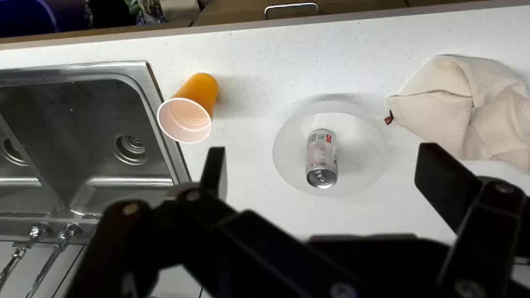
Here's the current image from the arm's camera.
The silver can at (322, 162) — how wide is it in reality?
~2.1 inches
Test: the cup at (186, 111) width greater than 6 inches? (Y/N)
N
